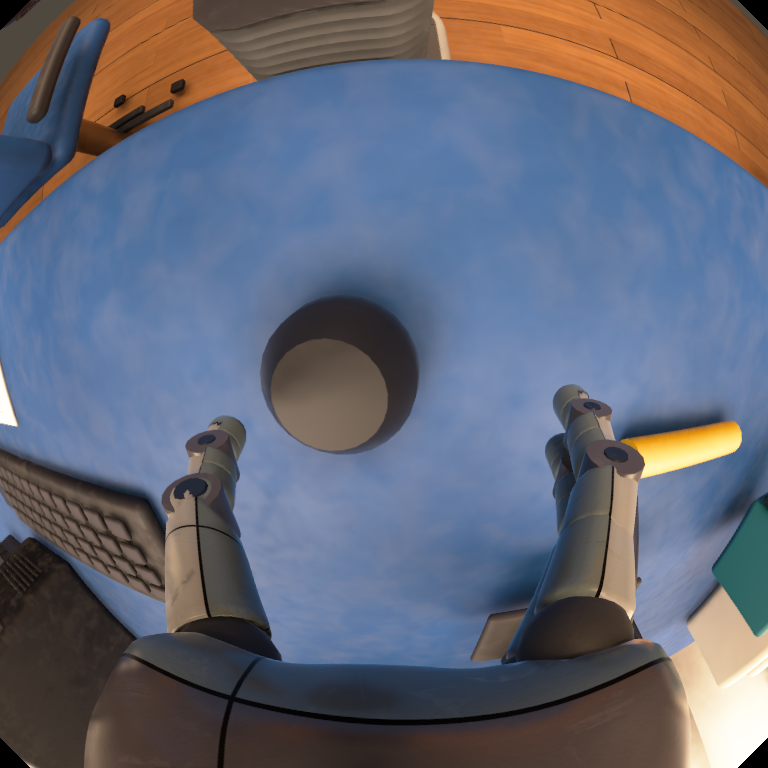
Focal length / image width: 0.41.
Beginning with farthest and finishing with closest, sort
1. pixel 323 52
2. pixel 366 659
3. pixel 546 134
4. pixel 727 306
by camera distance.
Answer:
pixel 366 659 > pixel 323 52 > pixel 727 306 > pixel 546 134

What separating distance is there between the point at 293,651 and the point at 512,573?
385mm

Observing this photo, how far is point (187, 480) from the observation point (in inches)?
3.06

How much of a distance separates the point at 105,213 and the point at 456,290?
302mm

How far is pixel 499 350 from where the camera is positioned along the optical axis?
0.196 m

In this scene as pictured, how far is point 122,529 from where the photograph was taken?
244 millimetres

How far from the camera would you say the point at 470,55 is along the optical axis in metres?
0.598

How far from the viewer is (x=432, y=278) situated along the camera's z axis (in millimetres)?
183

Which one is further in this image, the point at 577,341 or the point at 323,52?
the point at 323,52

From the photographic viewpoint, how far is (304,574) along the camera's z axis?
0.927ft

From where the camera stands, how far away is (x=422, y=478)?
23.1 centimetres

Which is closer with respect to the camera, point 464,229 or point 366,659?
point 464,229

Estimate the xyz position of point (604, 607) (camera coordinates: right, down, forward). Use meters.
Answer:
(0.032, 0.032, 0.029)

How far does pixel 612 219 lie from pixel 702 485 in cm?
34.5

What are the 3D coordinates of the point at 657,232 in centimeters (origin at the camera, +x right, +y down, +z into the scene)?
(20.9, -11.6, 15.6)

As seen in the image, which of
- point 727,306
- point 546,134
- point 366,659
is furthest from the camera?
point 366,659

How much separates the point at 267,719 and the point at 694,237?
34.2 centimetres

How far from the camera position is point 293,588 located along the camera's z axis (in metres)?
0.294

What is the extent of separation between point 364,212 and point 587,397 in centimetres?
15.7

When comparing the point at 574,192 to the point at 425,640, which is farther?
the point at 425,640

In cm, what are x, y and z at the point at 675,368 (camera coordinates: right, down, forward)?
(25.3, -1.3, 19.0)

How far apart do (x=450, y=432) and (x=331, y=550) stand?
163 millimetres

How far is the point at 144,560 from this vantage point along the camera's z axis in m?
0.264
